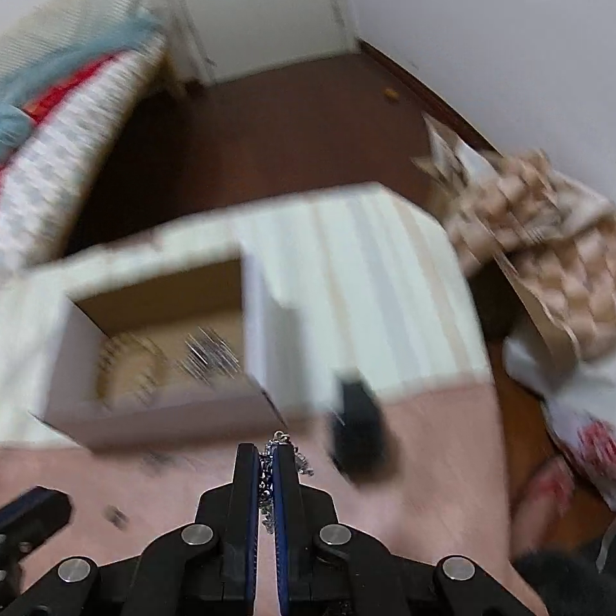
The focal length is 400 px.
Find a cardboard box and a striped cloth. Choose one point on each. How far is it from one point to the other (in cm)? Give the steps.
Cardboard box: at (182, 301), depth: about 35.0 cm
Striped cloth: at (365, 269), depth: about 34.8 cm
Offset in the image plane: about 16.7 cm
Depth offset = 35.0 - 34.8 = 0.2 cm
Total distance = sqrt(offset in the image plane^2 + depth offset^2) = sqrt(16.7^2 + 0.2^2) = 16.7 cm
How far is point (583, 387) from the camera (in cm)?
50.8
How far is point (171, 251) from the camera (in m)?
0.43
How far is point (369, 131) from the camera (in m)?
1.29
